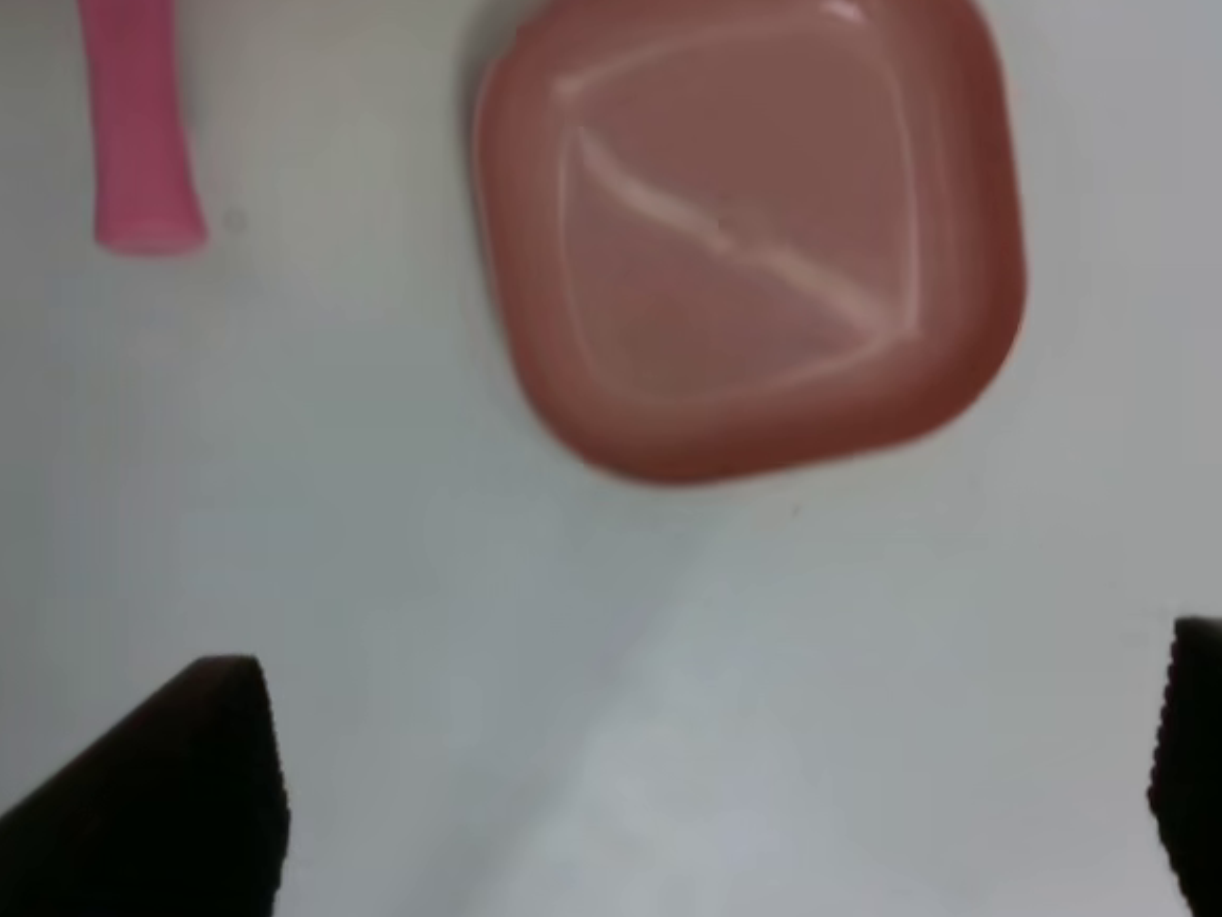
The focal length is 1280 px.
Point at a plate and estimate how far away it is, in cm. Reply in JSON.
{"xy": [746, 201], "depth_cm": 35.4}
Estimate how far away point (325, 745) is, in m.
0.351
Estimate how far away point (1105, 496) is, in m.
0.385
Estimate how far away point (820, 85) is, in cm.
35.4
